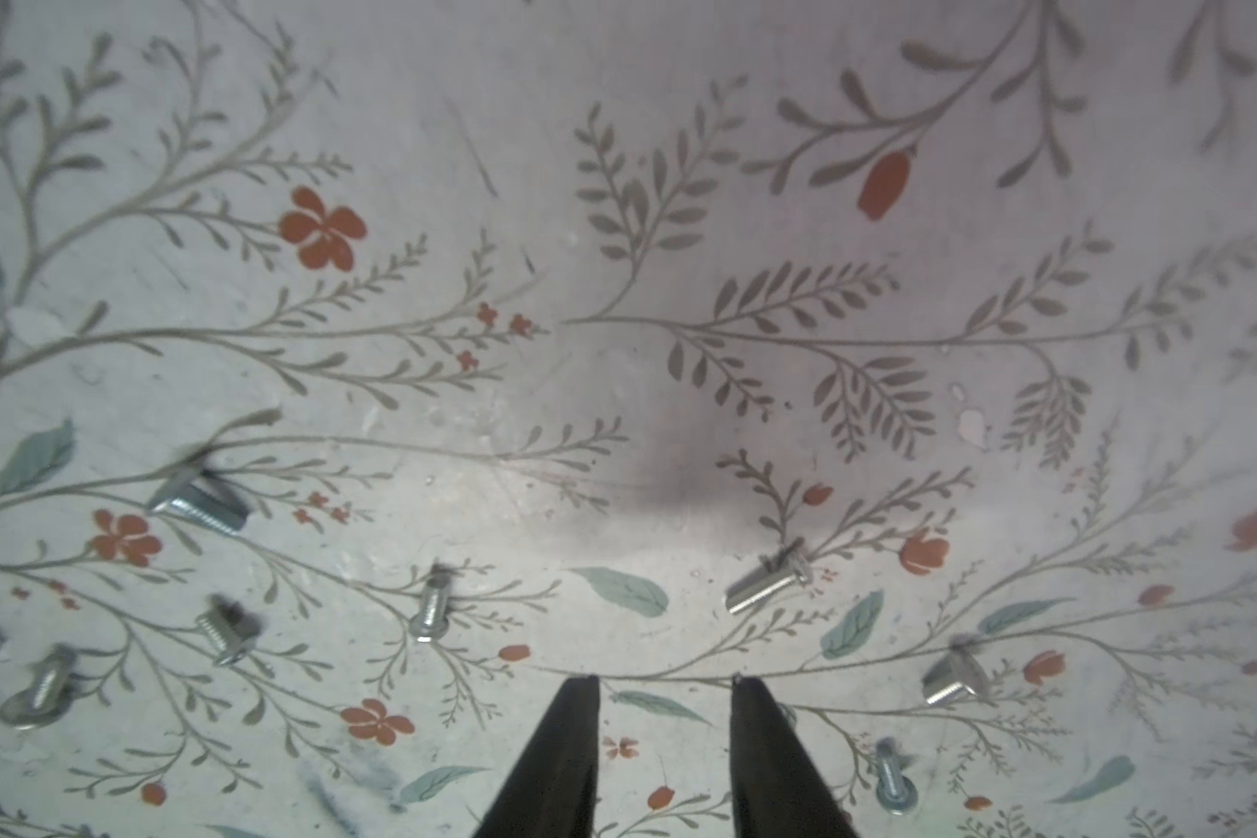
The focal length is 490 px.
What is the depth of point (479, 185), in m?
0.087
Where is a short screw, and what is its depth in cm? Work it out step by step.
Position in the image: (222, 636)
Edges: (206, 611), (235, 662)
Apparent span = √((235 − 206)² + (662 − 611)²) = 59 px
Real span ≈ 1.3 cm
Distance from the camera = focal length × real span / apparent span = 490 × 1.3 / 59 = 10.8 cm
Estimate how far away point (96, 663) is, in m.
0.128
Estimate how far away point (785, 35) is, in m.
0.080
